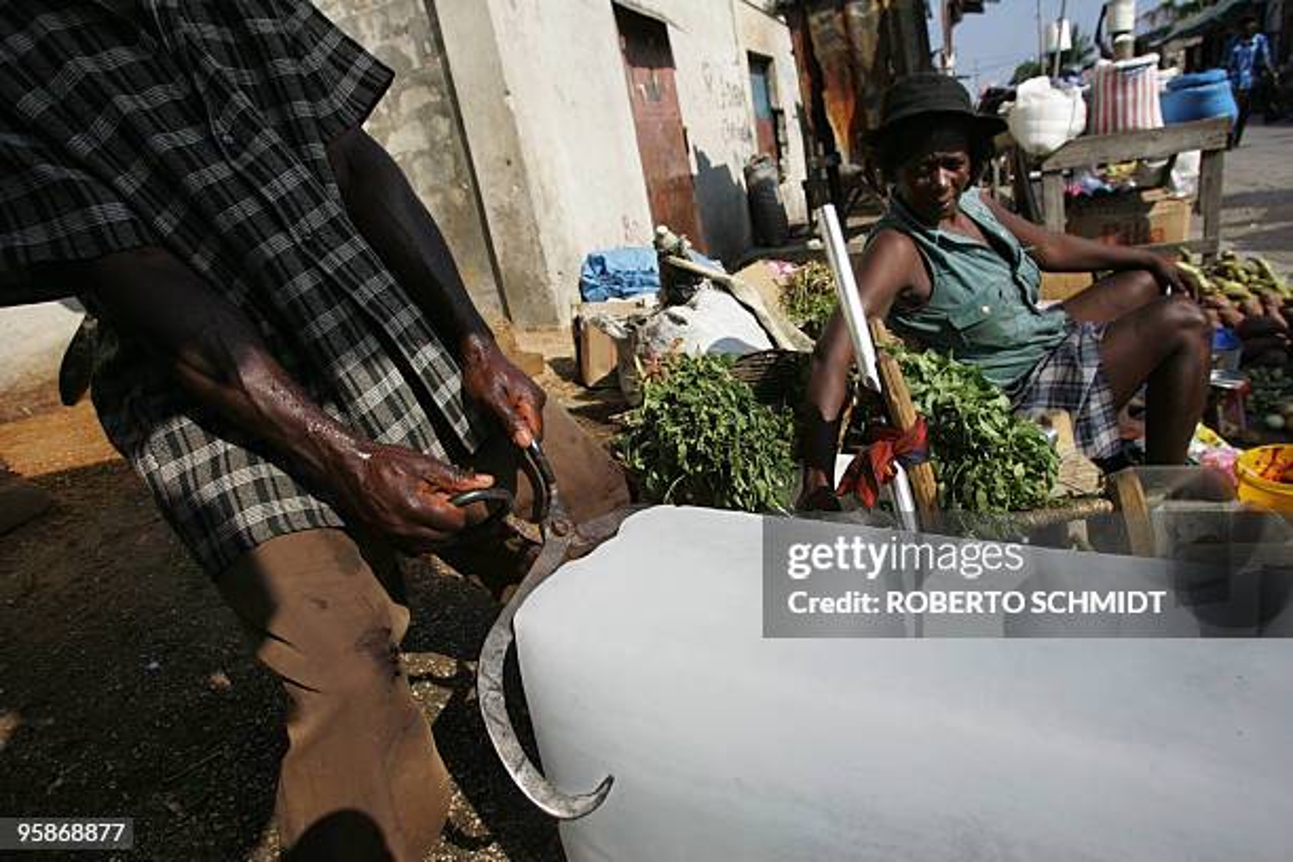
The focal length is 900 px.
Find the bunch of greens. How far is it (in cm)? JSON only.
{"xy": [706, 438], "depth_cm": 185.3}
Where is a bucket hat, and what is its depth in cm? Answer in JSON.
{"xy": [930, 106], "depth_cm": 181.0}
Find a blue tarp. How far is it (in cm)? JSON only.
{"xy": [626, 273], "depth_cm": 409.7}
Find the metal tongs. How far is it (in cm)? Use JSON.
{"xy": [501, 636], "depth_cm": 112.8}
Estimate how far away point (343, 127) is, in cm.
146.7
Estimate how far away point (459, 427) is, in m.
1.496
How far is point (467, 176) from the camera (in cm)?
397.0
